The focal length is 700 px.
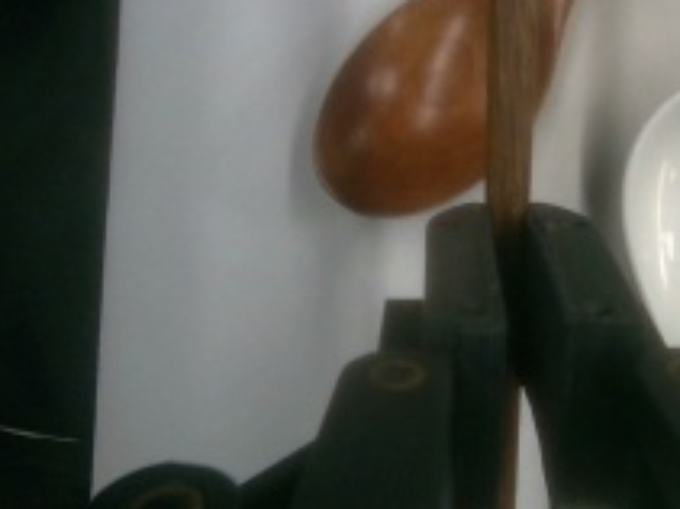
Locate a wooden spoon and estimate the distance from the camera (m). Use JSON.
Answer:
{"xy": [407, 117], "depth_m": 0.145}

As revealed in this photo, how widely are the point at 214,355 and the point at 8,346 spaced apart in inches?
3.61

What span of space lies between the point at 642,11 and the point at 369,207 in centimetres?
8.8

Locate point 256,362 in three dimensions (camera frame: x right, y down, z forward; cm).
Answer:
(-1.8, 2.5, 16.8)

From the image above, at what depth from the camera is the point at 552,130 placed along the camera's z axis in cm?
16.5

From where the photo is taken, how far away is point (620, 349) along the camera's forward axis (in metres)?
0.066

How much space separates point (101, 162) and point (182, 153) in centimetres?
1.8

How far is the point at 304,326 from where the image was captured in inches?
6.59

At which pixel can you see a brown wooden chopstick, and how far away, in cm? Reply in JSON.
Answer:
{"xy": [510, 20], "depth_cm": 7.8}

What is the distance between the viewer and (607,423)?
0.226ft

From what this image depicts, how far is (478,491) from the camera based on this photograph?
0.072 metres

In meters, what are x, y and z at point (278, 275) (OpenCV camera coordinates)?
(-0.013, 0.005, 0.167)

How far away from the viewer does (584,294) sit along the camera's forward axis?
6.9 centimetres

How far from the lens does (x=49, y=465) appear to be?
285 millimetres

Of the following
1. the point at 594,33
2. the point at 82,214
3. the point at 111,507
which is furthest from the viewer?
the point at 82,214

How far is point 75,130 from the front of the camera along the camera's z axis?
209 mm

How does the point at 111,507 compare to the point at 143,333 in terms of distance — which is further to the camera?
the point at 143,333

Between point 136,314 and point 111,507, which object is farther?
point 136,314
